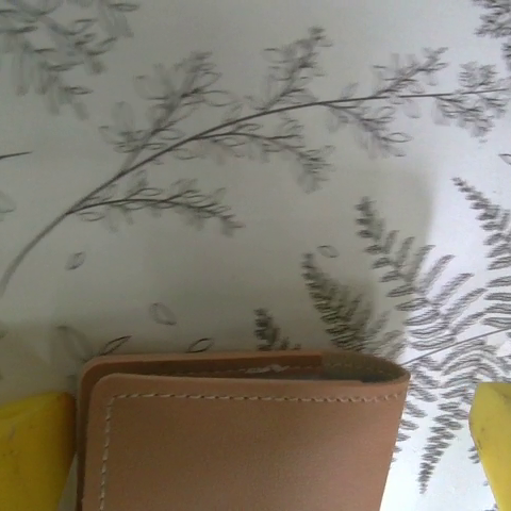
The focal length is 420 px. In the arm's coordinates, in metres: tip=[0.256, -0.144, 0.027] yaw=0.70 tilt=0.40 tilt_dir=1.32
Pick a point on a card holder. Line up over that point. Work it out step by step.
Card holder: at (242, 437)
Where the gripper would land: (273, 407)
Gap right in the image ≈ -0.008 m
Gap up in the image ≈ -0.002 m
Image right, in the arm's axes = (cos(yaw), sin(yaw)) = (cos(0.70), sin(0.70)) = (0.765, 0.644)
Image up, in the arm's axes = (-sin(yaw), cos(yaw)) = (-0.644, 0.765)
Move = gap right × image right + gap up × image up = -0.008 × (0.765, 0.644) + (-0.002) × (-0.644, 0.765) = (-0.005, -0.007) m
Goal = tip + move = (0.256, -0.144) + (-0.005, -0.007) = (0.251, -0.151) m
Distance to move = √((-0.005)² + (-0.007)²) = 0.009 m
Lined up already (within 0.02 m)? 0.009 < 0.02, so yes
